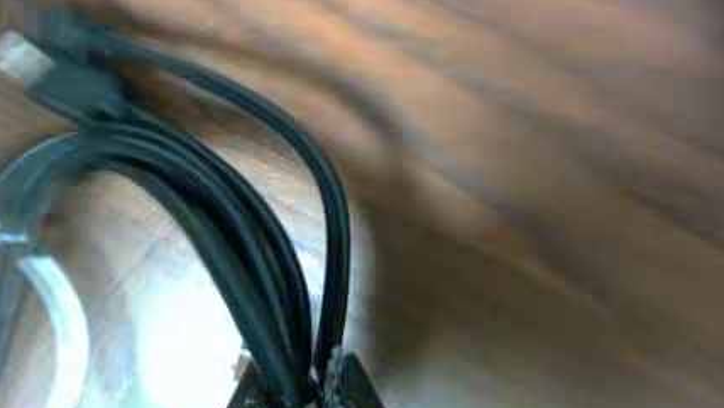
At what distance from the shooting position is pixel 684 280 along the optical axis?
0.385 feet

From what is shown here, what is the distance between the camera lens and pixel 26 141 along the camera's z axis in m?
0.143

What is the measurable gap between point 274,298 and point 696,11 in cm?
10.2

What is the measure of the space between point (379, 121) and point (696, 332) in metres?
0.077

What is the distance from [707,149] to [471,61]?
4.9 cm

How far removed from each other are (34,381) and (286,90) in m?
0.107

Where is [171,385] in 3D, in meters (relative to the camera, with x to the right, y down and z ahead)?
(-0.049, 0.047, 0.136)

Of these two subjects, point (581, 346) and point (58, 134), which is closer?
point (581, 346)

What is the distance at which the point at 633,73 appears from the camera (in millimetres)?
119

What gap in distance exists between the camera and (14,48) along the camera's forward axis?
14.4 centimetres

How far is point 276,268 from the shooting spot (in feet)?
0.396

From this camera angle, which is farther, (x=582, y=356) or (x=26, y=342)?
(x=26, y=342)

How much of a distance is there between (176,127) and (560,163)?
0.089 m

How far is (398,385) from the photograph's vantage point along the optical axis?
0.126m

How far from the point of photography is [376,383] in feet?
0.415

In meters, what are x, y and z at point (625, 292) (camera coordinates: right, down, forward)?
(0.053, 0.018, 0.119)

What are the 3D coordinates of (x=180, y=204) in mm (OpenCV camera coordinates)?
(-44, 0, 129)

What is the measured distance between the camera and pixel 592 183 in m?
0.120

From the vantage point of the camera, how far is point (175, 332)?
13.5 centimetres
